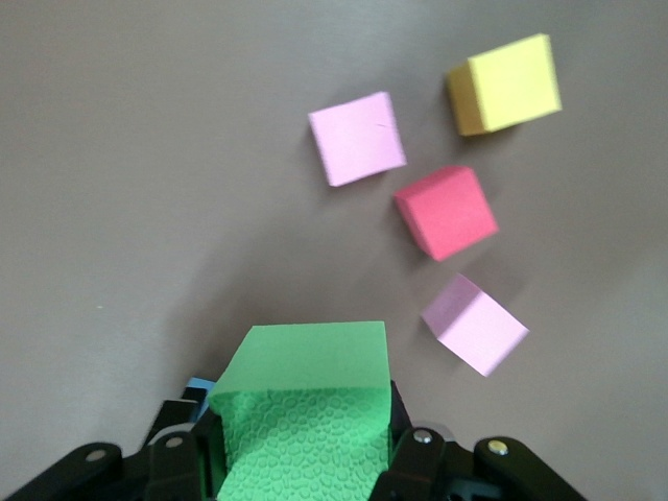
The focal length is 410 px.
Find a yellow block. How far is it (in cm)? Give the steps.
Location: (505, 84)
Edge pixels: (492, 49), (516, 125)
Size in pixels = sqrt((516 - 492)**2 + (125 - 49)**2) = 80 px
Actual size ~ 6.3 cm
Distance from the camera = focal length * actual size / size in pixels = 410 * 6.3 / 80 = 32.3 cm
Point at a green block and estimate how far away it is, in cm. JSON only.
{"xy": [305, 402], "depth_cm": 12.9}
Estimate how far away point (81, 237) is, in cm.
38.2
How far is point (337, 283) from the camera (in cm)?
41.1
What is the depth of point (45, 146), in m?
0.361
